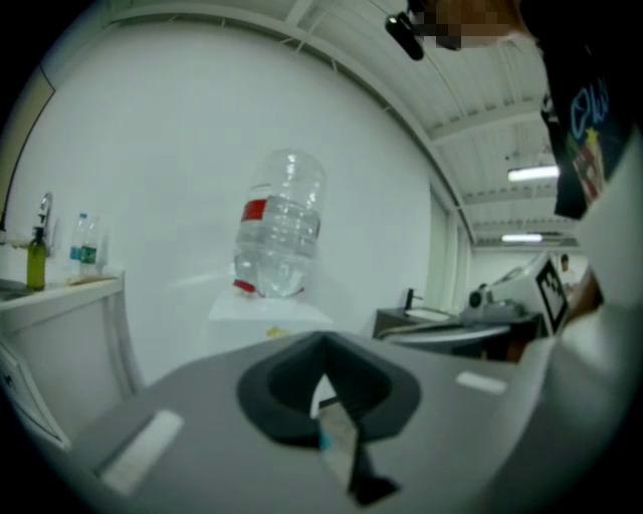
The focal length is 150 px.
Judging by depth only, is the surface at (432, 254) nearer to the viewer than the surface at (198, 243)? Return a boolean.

False

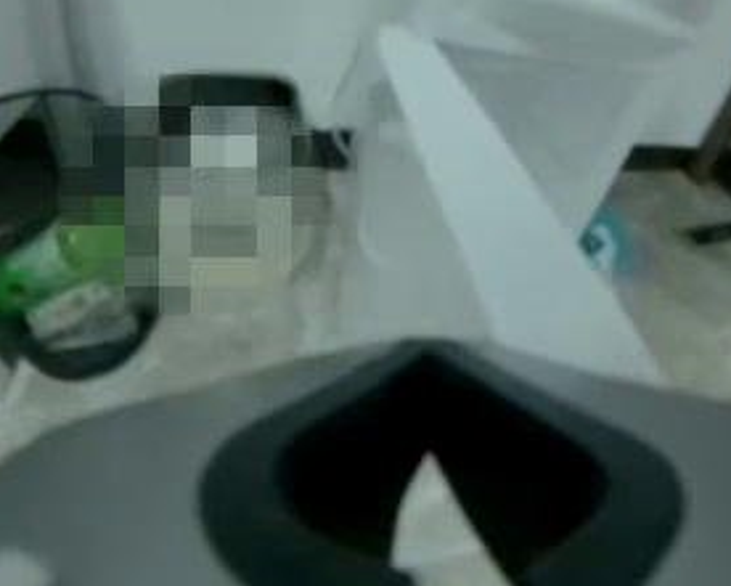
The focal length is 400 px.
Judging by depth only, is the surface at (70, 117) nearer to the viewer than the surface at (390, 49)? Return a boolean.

False

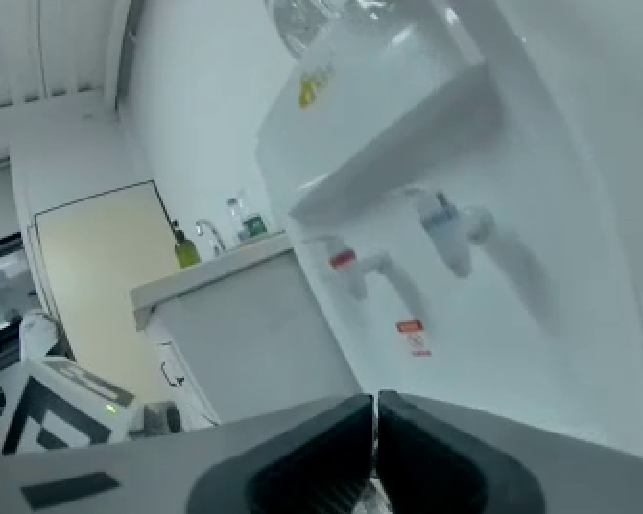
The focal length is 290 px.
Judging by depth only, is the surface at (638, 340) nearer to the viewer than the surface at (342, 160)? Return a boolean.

True

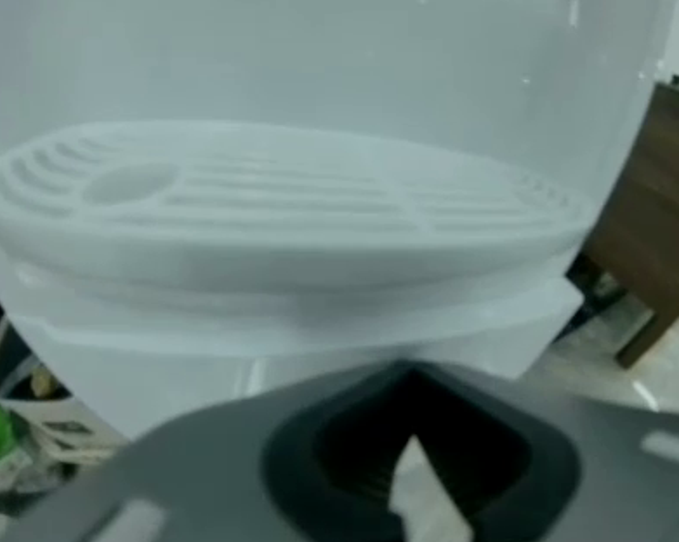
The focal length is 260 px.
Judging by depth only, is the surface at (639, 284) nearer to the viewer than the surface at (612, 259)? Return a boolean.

True

